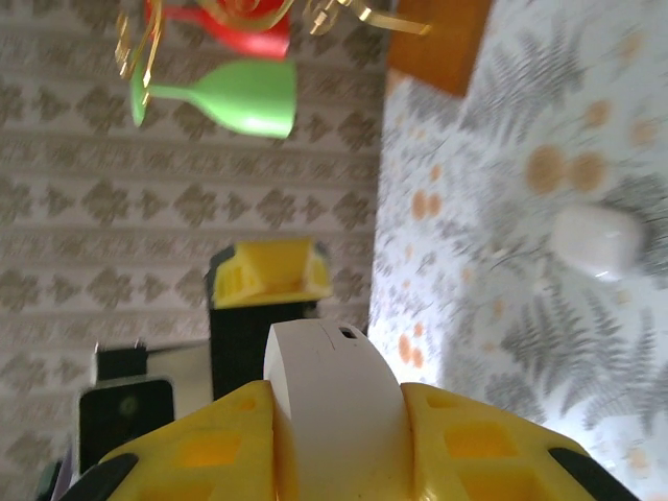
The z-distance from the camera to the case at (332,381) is 81 mm.
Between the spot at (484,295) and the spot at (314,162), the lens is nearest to the spot at (484,295).
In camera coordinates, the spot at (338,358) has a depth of 87 mm.
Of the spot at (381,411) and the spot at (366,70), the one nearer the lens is the spot at (381,411).
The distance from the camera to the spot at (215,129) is 664 mm.
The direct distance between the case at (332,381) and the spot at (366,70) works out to 714 mm.
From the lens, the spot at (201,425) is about 73 mm away.
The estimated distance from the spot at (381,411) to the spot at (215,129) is 662 mm.
